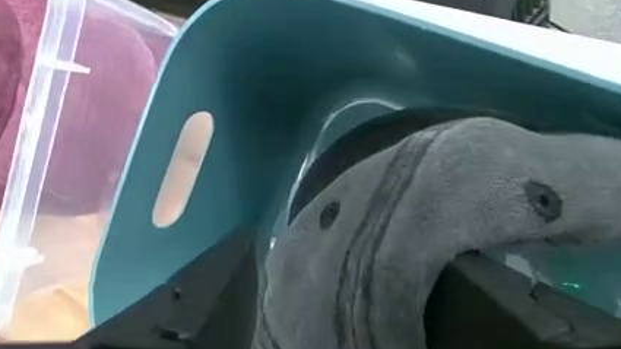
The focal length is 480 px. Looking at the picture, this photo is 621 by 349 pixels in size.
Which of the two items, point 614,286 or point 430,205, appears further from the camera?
point 614,286

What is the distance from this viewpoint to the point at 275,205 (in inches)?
11.62

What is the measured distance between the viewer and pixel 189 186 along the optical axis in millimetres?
238

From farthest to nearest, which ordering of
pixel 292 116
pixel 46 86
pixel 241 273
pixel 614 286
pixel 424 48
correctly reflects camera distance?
pixel 292 116, pixel 614 286, pixel 46 86, pixel 424 48, pixel 241 273

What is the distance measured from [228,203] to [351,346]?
0.181 meters

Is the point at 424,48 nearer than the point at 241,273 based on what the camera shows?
No

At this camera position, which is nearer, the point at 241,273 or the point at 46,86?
the point at 241,273

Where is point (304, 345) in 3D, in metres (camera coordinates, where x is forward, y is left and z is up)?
(0.093, 0.001, -0.033)

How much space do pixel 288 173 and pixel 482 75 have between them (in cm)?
15.6

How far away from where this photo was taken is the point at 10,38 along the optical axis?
0.257 metres

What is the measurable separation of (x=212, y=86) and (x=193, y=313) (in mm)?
162

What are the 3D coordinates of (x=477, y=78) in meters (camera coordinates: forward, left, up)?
(0.161, -0.056, 0.033)

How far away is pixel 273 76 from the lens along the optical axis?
0.236 meters

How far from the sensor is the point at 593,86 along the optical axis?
0.121 meters

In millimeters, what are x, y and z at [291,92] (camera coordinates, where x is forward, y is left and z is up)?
(255, 11, 44)

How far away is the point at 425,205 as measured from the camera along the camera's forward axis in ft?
0.291

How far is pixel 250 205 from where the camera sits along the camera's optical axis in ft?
0.913

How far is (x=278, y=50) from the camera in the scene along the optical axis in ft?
0.723

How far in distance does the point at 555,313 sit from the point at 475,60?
3.78 inches

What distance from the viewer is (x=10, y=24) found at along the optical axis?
259 millimetres

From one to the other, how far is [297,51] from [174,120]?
6.8cm

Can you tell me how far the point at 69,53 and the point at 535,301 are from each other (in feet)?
0.597

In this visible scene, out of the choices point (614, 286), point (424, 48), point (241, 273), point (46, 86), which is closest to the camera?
point (241, 273)
